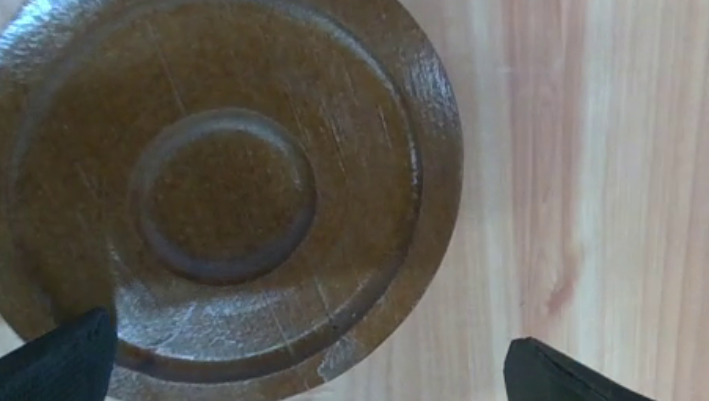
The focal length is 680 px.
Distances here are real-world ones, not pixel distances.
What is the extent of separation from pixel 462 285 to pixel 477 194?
0.026m

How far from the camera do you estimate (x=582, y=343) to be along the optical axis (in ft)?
0.679

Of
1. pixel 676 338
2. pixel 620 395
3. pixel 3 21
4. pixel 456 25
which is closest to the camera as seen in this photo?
pixel 620 395

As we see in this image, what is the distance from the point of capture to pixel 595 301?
0.202 m

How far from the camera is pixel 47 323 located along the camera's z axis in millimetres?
147

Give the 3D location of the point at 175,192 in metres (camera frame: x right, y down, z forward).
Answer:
(-0.039, -0.002, 0.146)

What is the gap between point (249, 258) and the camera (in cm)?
15.6

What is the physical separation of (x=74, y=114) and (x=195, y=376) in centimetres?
6.7

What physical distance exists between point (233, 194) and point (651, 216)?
120mm

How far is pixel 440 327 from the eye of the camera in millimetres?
188

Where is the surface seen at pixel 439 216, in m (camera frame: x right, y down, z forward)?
(0.020, 0.004, 0.168)

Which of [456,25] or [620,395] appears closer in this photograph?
[620,395]

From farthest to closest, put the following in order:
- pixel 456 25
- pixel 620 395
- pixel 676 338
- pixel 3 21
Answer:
1. pixel 676 338
2. pixel 456 25
3. pixel 3 21
4. pixel 620 395

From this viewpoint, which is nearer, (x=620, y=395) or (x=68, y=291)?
(x=620, y=395)

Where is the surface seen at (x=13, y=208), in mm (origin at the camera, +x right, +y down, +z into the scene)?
(-72, 2, 138)

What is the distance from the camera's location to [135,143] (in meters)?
0.141

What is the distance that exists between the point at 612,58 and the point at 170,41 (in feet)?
0.353

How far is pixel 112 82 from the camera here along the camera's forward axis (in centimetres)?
13.7

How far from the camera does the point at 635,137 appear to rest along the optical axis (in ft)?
0.609

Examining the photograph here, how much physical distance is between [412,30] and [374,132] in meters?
0.023

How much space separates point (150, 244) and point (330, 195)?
0.139ft

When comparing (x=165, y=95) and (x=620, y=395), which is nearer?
(x=620, y=395)

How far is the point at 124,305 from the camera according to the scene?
15.0cm
